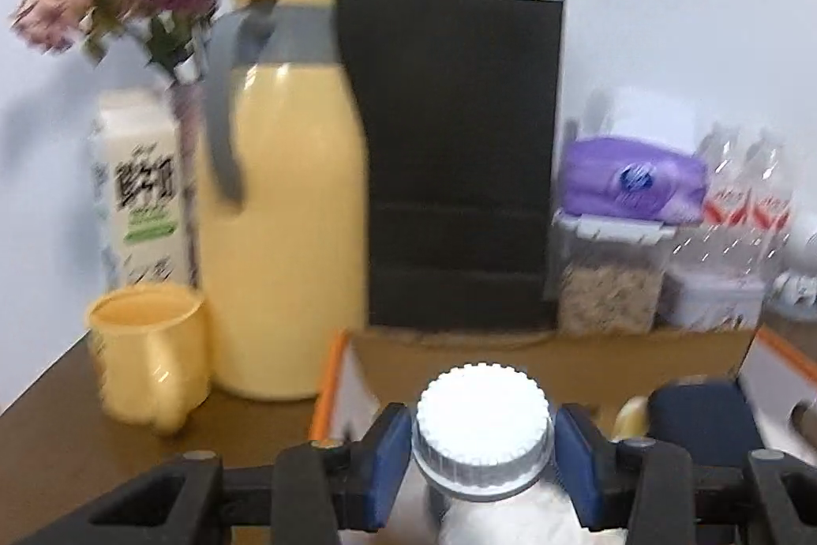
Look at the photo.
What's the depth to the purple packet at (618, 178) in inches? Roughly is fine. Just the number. 21
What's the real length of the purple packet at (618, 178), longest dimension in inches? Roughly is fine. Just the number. 5
